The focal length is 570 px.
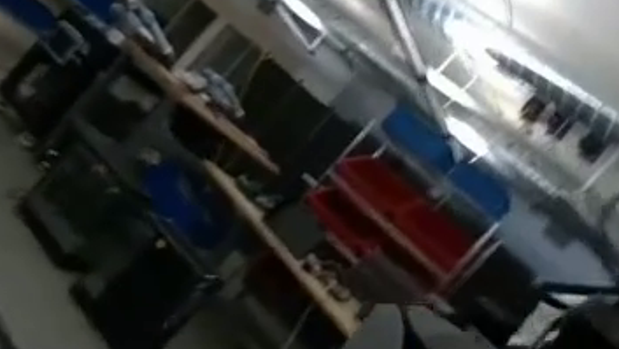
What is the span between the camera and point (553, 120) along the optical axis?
4049 mm

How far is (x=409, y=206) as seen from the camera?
3.793 meters

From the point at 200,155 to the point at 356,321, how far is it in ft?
5.354

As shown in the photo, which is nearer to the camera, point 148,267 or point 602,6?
point 148,267

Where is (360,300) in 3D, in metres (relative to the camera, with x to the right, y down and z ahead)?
(0.281, 0.691, 3.045)

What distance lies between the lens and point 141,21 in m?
3.877

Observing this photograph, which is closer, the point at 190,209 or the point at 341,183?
the point at 190,209

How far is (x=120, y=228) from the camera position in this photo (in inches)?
109.70

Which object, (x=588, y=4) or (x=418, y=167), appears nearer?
(x=588, y=4)

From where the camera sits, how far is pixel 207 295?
261.1 centimetres

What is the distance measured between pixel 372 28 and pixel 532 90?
4.882 feet

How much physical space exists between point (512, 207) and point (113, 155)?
2.632 m

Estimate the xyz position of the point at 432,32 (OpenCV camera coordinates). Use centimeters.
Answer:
(97.5, -110.8, 452.8)

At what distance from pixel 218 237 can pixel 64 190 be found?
3.095 ft

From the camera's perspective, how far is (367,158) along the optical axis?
4032 mm

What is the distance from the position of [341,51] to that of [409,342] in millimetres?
4990

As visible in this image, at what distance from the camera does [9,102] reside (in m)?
3.977

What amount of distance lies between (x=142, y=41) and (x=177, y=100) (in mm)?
545

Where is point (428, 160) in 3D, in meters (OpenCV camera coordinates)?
(0.835, -0.093, 3.928)

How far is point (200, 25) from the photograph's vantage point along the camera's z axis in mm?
5022

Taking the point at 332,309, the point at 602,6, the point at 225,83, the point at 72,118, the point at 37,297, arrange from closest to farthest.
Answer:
the point at 37,297 → the point at 332,309 → the point at 602,6 → the point at 72,118 → the point at 225,83

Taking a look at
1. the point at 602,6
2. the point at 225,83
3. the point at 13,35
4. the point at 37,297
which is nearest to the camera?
the point at 37,297

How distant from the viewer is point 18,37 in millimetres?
4741
